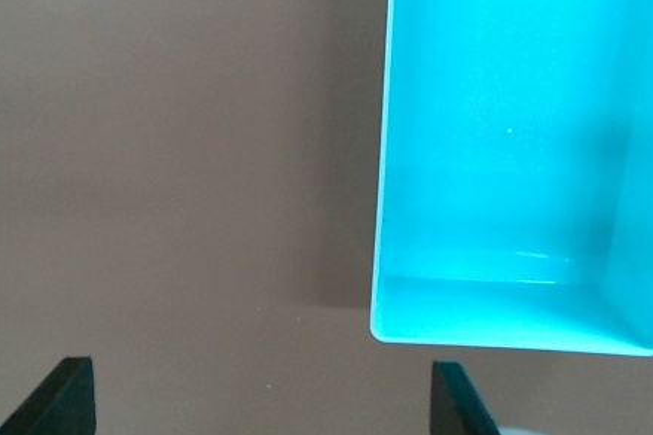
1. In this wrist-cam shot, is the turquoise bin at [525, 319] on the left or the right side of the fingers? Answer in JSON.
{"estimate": "right"}
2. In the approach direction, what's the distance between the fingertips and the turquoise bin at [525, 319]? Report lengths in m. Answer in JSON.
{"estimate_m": 0.324}
